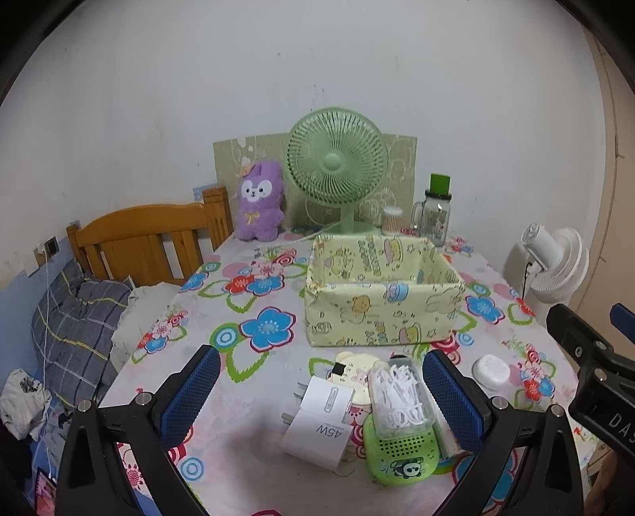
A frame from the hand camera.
Input: Length of the straight line joining the wooden bed headboard near x=143, y=242 and the purple plush near x=260, y=203 (cm)? Just the number.
Output: 52.8
Input: What's farther from the viewpoint: the wooden bed headboard near x=143, y=242 or the purple plush near x=260, y=203?
Output: wooden bed headboard
Input: Looking from the camera, how much further away is the cotton swab jar near x=391, y=220 than the green desk fan near x=336, y=175 (cm)? Just the number.
Output: 18.2
